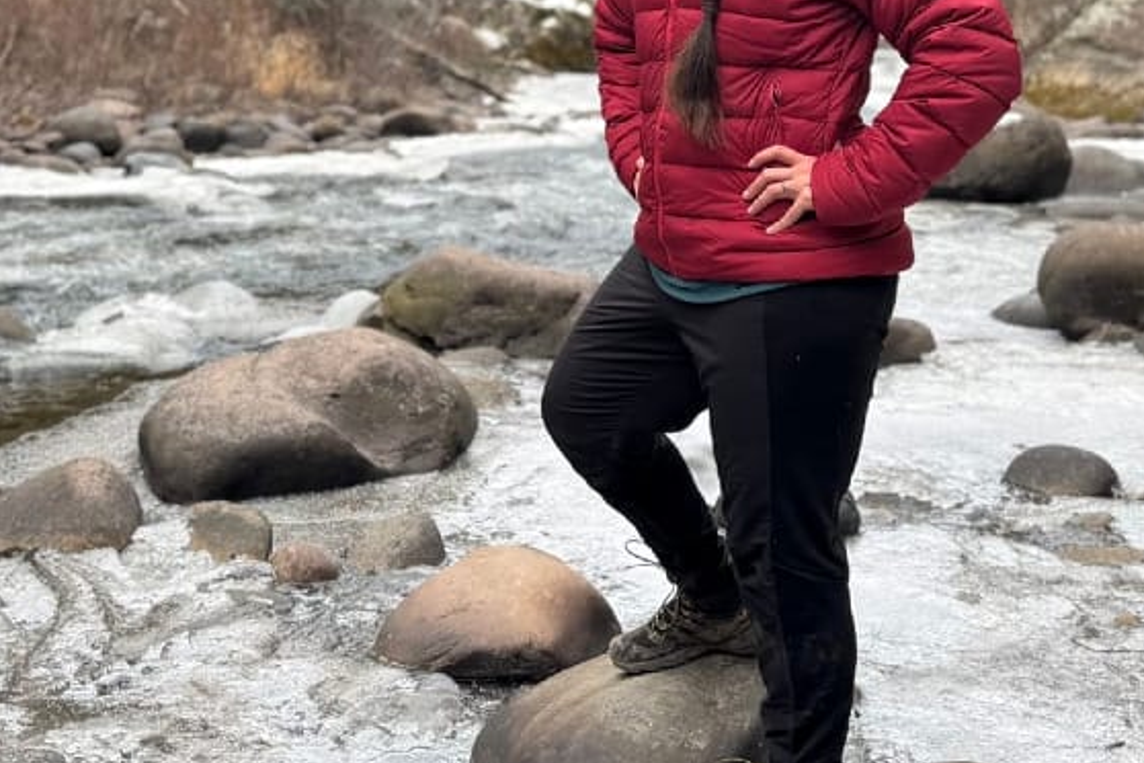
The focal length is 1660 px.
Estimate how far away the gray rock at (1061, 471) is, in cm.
483.6
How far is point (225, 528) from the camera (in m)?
4.52
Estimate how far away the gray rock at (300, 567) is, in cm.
425.4
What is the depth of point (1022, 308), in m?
7.41
